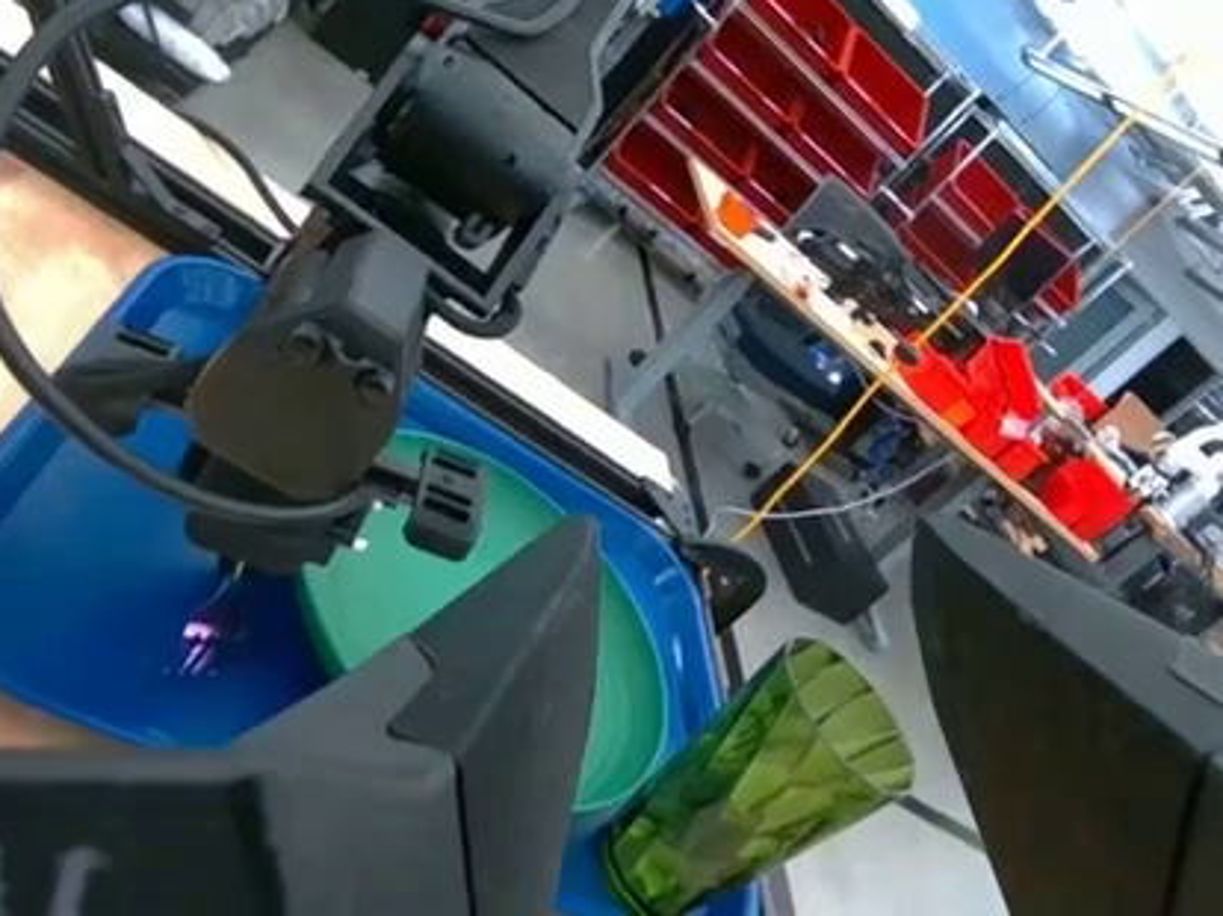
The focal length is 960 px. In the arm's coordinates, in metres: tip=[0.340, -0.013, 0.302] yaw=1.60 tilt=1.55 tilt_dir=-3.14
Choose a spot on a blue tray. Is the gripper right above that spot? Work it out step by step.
Blue tray: at (60, 571)
Where the gripper would land: below the image
Gap right in the image ≈ -0.091 m
Gap up in the image ≈ 0.240 m
Image right, in the arm's axes = (cos(yaw), sin(yaw)) = (cos(1.60), sin(1.60)) = (-0.029, 1.000)
Image up, in the arm's axes = (-sin(yaw), cos(yaw)) = (-1.000, -0.029)
Move = gap right × image right + gap up × image up = -0.091 × (-0.029, 1.000) + 0.240 × (-1.000, -0.029) = (-0.237, -0.098) m
Target = tip + move = (0.340, -0.013) + (-0.237, -0.098) = (0.103, -0.111) m
Length of the move = √((-0.237)² + (-0.098)²) = 0.256 m
Lined up (within 0.02 m)? 0.256 ≥ 0.02, so no
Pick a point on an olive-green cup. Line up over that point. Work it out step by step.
Olive-green cup: at (796, 763)
Where the gripper would land: below the image
Gap right in the image ≈ 0.214 m
Gap up in the image ≈ 0.247 m
Image right, in the arm's axes = (cos(yaw), sin(yaw)) = (cos(1.60), sin(1.60)) = (-0.029, 1.000)
Image up, in the arm's axes = (-sin(yaw), cos(yaw)) = (-1.000, -0.029)
Move = gap right × image right + gap up × image up = 0.214 × (-0.029, 1.000) + 0.247 × (-1.000, -0.029) = (-0.253, 0.207) m
Target = tip + move = (0.340, -0.013) + (-0.253, 0.207) = (0.087, 0.194) m
Length of the move = √((-0.253)² + 0.207²) = 0.327 m
Lined up already (within 0.02 m)? 0.327 ≥ 0.02, so no
